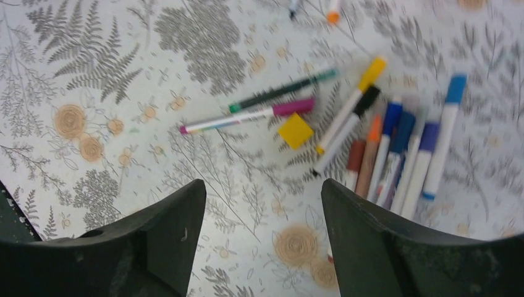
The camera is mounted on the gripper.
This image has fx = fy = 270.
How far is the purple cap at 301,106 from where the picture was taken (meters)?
0.265
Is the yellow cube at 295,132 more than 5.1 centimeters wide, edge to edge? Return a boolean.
False
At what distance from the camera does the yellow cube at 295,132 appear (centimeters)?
25.2
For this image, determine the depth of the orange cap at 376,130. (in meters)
0.258
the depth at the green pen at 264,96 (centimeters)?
27.4
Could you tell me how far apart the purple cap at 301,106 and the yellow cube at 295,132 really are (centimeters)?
3.1
